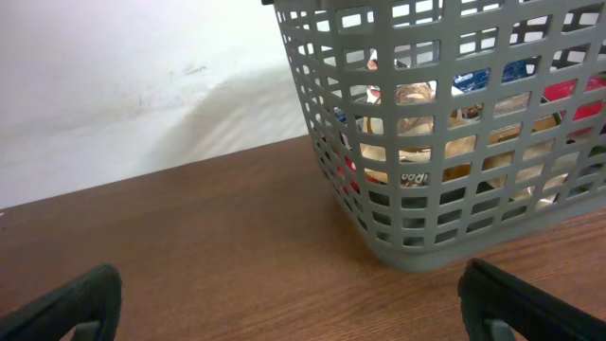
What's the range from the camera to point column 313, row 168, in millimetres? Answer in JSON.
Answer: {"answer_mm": 517}
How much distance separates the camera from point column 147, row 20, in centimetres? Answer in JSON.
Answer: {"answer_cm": 49}
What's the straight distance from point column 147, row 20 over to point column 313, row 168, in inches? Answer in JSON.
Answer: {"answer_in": 14}
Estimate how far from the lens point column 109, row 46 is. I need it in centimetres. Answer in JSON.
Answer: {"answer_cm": 49}
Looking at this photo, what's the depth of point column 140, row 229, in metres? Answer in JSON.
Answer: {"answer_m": 0.44}
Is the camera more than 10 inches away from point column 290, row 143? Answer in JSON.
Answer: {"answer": true}
